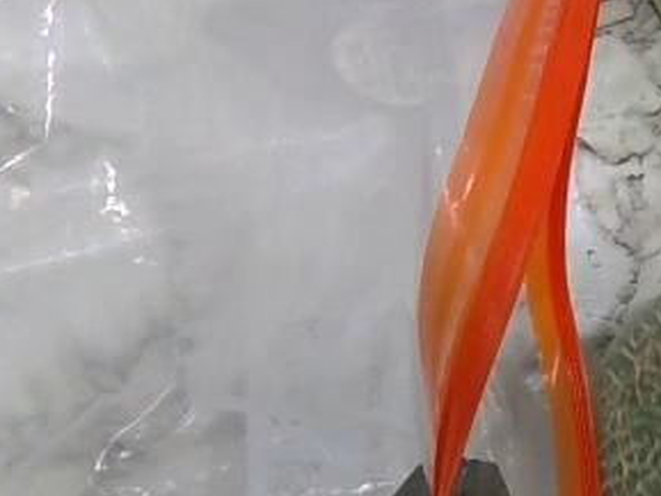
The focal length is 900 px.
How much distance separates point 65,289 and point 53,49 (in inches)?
2.38

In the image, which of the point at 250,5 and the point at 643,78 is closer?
the point at 250,5

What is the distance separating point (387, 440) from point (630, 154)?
123mm

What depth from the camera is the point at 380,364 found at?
25.3cm

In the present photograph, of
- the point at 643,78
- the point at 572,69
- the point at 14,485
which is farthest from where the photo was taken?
the point at 643,78

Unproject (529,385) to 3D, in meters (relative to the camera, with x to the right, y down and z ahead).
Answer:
(0.059, 0.041, 0.261)

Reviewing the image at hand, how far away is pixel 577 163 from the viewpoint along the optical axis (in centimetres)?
28.0

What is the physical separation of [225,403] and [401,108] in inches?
3.87

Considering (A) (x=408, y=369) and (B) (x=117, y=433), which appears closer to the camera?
(B) (x=117, y=433)

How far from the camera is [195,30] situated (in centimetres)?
25.7

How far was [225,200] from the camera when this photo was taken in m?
0.251

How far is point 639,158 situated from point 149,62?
15.0cm

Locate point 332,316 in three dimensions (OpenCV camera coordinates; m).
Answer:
(0.001, 0.019, 0.252)

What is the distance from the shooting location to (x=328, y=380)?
24.9 centimetres

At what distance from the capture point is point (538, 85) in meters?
0.113

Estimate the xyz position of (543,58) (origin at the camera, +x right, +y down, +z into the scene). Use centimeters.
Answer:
(2.7, -2.4, 11.6)

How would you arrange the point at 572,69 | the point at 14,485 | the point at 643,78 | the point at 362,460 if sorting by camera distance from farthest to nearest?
the point at 643,78 > the point at 362,460 > the point at 14,485 > the point at 572,69

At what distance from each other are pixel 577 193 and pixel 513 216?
184 millimetres

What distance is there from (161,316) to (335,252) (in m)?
0.049

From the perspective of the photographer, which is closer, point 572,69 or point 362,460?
point 572,69

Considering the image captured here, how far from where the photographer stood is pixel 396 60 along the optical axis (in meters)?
0.270

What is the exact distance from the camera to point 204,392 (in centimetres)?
24.0

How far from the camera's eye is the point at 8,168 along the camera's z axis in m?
0.239
